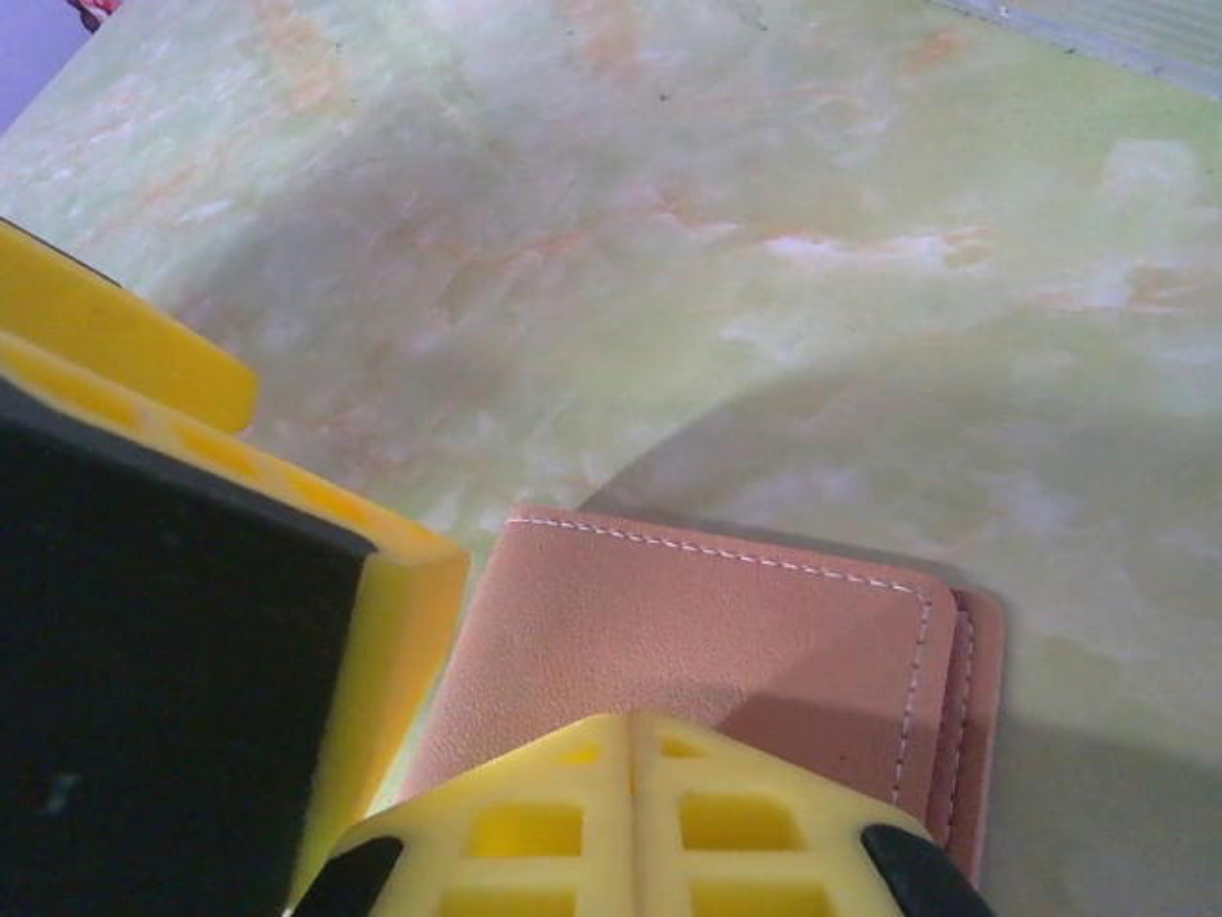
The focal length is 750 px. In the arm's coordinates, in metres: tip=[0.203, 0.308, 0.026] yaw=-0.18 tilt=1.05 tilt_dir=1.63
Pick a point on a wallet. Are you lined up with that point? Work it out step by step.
Wallet: pixel (846, 667)
Going straight down, the gripper lands at: (685, 776)
Offset right in the image ≈ 0.027 m
Offset up in the image ≈ 0.010 m
Image right, in the arm's axes = (cos(yaw), sin(yaw)) = (cos(-0.18), sin(-0.18)) = (0.984, -0.179)
Image up, in the arm's axes = (-sin(yaw), cos(yaw)) = (0.179, 0.984)
Move = offset right × image right + offset up × image up = 0.027 × (0.984, -0.179) + 0.010 × (0.179, 0.984) = (0.028, 0.005) m
Goal = tip + move = (0.203, 0.308) + (0.028, 0.005) = (0.231, 0.313) m
Length of the move = √(0.028² + 0.005²) = 0.028 m
Lined up (within 0.02 m)? 0.028 ≥ 0.02, so no
